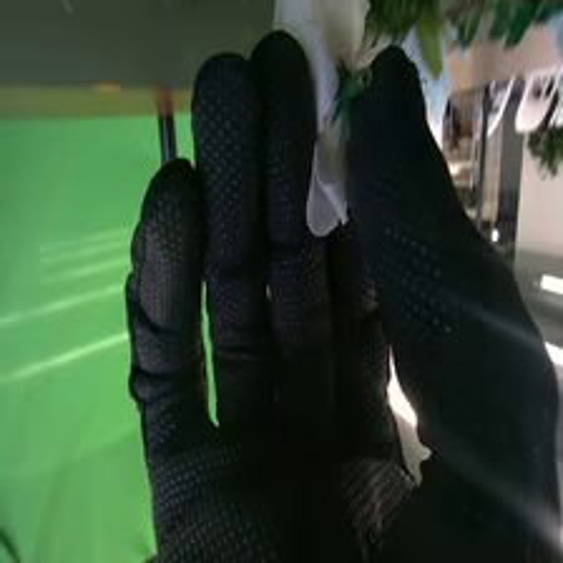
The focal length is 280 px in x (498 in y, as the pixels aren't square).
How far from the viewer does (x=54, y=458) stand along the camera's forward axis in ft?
3.440

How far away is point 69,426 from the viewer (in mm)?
1063

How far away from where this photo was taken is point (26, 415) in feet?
3.242

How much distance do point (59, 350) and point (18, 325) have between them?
12.0 centimetres

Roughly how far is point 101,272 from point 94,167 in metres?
0.220

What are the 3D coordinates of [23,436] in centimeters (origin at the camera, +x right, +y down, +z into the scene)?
(-91.6, 31.0, 99.1)

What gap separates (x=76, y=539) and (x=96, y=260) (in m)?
0.640

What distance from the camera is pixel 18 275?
0.937 meters

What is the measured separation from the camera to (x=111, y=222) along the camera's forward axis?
1073 mm

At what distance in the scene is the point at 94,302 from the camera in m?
1.066

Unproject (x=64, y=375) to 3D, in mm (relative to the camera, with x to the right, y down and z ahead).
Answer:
(-811, 200, 1037)

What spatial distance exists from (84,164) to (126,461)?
694mm

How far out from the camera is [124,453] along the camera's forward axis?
118.6 cm

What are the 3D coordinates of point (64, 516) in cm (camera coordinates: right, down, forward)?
(-85.2, 51.6, 108.9)

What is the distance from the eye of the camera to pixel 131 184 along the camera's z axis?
1099 mm

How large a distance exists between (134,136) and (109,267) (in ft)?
0.979

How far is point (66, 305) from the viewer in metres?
1.020

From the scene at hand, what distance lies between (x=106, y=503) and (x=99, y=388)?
29.3cm
